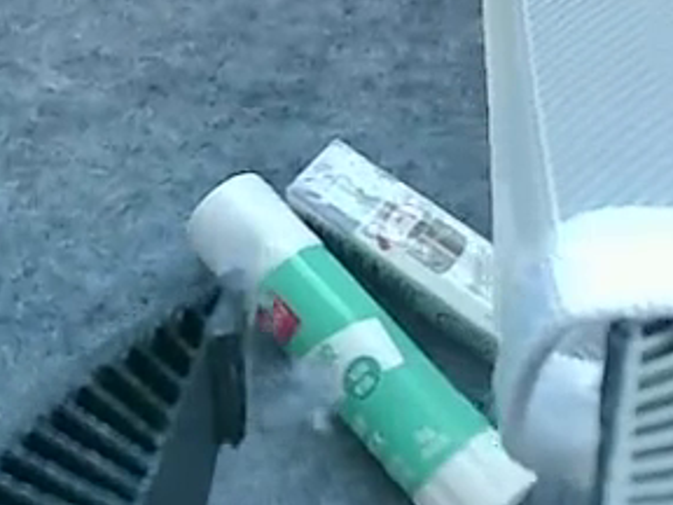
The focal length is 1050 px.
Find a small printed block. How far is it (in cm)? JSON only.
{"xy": [396, 241], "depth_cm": 23.0}
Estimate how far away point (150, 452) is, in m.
0.106
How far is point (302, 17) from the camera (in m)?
0.277
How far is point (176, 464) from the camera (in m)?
0.107
